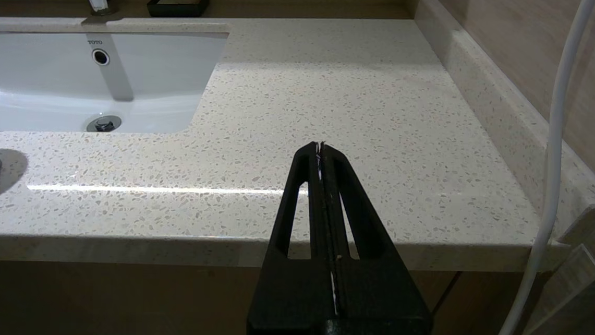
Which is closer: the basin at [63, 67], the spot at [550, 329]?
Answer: the spot at [550, 329]
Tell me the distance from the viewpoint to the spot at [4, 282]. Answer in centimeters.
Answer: 30.1 centimeters
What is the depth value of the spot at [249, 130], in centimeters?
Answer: 31.5 centimeters
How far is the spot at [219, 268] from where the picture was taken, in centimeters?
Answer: 26.3 centimeters
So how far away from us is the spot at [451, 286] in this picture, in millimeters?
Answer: 284 millimeters
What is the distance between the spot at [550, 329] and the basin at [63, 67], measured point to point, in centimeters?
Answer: 70.1 centimeters
